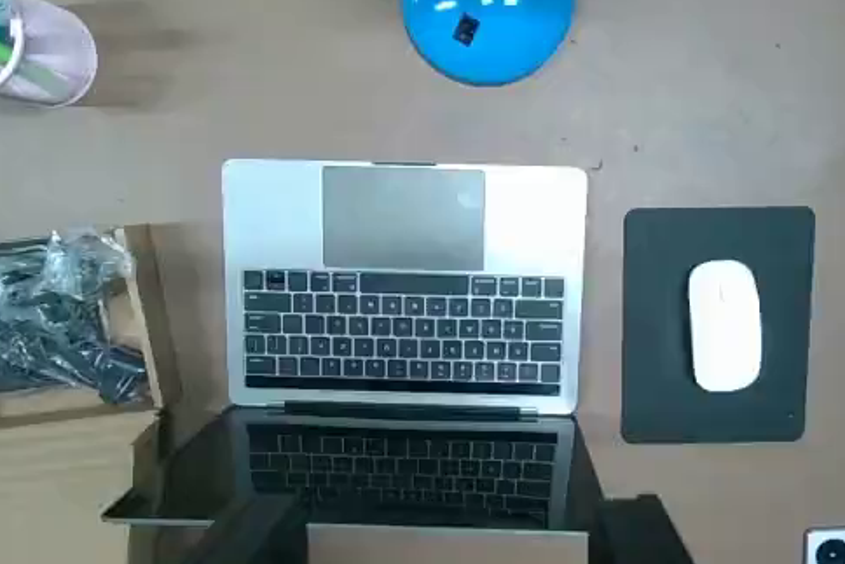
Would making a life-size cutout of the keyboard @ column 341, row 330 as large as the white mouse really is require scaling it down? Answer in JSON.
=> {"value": "yes"}
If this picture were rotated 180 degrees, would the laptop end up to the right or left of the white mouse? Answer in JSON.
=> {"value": "right"}
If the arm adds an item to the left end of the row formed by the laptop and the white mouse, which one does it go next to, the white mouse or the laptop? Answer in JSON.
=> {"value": "the laptop"}
